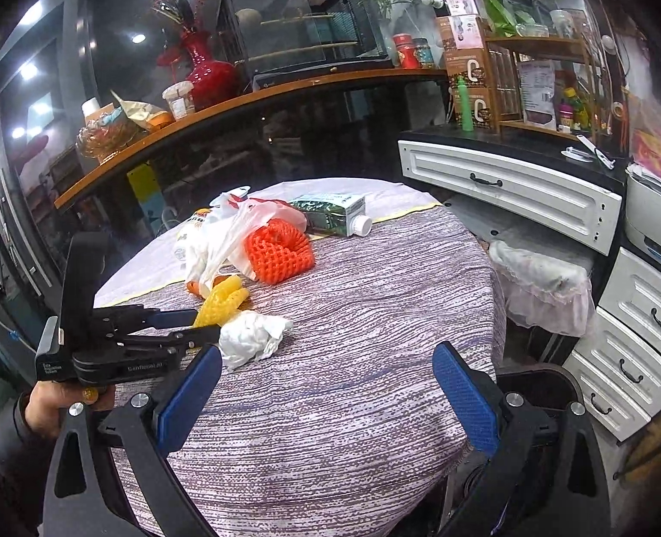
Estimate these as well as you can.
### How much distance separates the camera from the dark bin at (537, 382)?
11.0 in

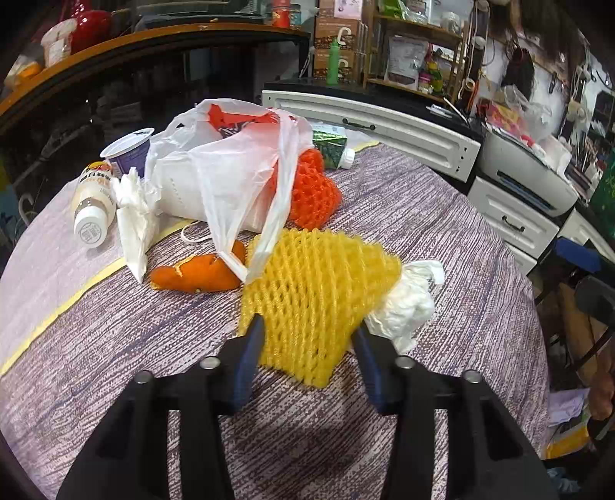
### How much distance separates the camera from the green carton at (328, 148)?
9.9 in

